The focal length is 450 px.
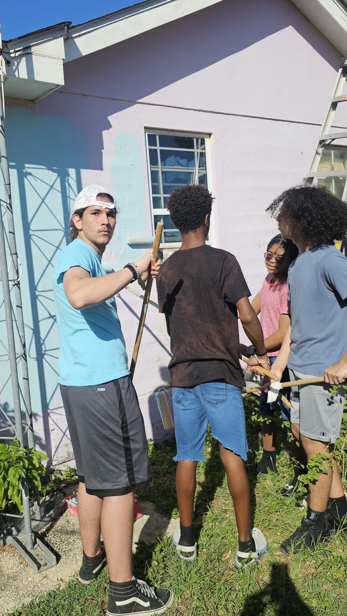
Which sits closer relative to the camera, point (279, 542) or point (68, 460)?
point (279, 542)

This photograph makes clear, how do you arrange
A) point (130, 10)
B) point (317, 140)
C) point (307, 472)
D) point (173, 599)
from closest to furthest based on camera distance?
1. point (173, 599)
2. point (307, 472)
3. point (130, 10)
4. point (317, 140)

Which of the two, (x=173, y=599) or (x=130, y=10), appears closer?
(x=173, y=599)

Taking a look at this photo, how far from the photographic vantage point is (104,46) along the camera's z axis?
386 centimetres

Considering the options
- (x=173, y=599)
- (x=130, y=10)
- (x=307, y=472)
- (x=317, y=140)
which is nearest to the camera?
(x=173, y=599)

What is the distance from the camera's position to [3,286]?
309cm

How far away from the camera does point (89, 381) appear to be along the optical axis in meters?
2.31

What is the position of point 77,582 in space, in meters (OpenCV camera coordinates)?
(-0.60, 1.70, 2.77)

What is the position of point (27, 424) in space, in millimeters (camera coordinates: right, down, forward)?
(-1072, 857, 3287)

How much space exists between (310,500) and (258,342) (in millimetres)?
1071

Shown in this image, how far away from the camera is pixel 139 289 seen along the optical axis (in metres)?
4.54

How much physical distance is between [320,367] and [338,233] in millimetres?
863

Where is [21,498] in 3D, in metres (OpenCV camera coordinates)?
(-1.02, 1.27, 2.98)

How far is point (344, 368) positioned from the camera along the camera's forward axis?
259cm

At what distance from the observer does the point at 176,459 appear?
2.81m

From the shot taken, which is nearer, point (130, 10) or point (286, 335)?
point (286, 335)

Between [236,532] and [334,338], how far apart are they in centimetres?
153

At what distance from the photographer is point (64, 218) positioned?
13.2 ft

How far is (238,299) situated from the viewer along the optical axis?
2.57m

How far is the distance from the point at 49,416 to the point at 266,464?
195cm

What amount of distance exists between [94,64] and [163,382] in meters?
3.18

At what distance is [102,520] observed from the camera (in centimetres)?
234

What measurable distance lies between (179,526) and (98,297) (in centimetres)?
204
